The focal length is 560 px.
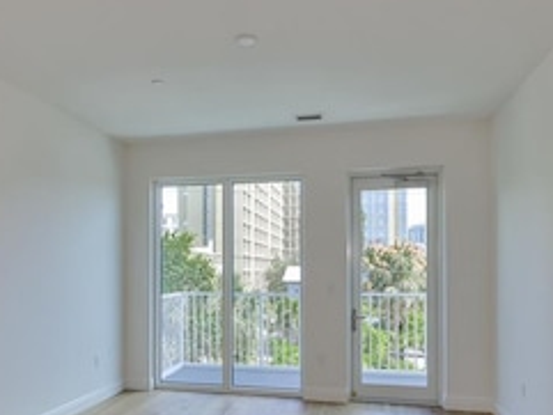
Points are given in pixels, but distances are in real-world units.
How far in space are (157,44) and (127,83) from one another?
0.73 m

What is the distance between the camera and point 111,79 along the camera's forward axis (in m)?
3.82

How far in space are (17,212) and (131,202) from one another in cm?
183

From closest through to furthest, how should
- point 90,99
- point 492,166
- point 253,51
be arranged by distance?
1. point 253,51
2. point 90,99
3. point 492,166

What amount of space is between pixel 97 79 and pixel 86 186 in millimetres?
1324

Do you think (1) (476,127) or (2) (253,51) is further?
(1) (476,127)

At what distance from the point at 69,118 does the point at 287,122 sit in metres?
1.89

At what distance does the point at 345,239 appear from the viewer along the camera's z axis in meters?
5.28

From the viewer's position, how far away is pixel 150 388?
5377 millimetres

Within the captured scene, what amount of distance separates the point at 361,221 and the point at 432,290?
912mm

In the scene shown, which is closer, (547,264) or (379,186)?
(547,264)

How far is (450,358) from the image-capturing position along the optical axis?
5013mm

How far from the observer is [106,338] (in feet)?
16.7

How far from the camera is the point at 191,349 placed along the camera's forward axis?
575cm

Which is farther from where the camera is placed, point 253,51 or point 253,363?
point 253,363

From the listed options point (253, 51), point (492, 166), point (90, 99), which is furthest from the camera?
point (492, 166)

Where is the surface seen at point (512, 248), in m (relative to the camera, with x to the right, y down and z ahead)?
(1.75, 0.34, 4.39)

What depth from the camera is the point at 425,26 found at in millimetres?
3212

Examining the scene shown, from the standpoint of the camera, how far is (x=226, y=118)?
4.85 metres

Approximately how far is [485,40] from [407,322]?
275cm

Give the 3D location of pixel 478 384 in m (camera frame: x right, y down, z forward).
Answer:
(1.75, 1.59, 4.98)

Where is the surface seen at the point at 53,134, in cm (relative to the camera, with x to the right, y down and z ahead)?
(-179, -57, 436)

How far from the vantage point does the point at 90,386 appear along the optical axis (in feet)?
15.5
